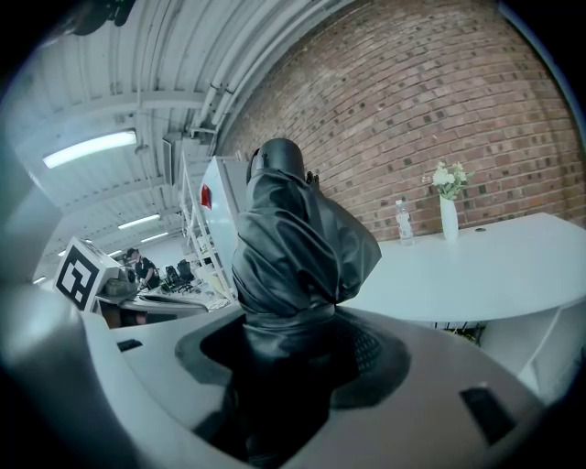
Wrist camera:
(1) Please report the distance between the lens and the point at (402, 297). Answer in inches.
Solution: 11.9 in
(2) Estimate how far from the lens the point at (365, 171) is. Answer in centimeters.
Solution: 70.4 cm
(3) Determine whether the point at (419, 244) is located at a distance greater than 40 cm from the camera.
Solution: yes
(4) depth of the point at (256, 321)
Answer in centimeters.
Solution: 7.2 cm
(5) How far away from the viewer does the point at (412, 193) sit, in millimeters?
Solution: 575 mm
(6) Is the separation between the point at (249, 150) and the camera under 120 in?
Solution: yes
